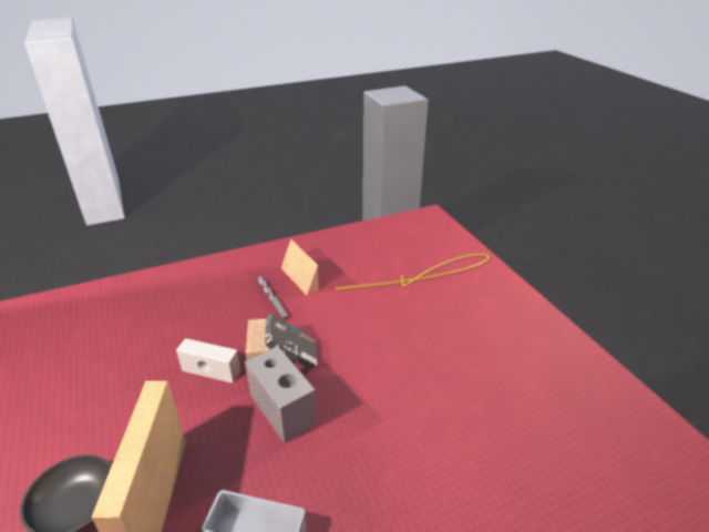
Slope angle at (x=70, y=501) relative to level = 0 degrees
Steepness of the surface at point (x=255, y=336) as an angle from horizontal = 0 degrees
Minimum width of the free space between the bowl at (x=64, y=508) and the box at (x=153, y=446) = 30 mm
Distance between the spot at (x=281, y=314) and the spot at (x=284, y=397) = 229 mm
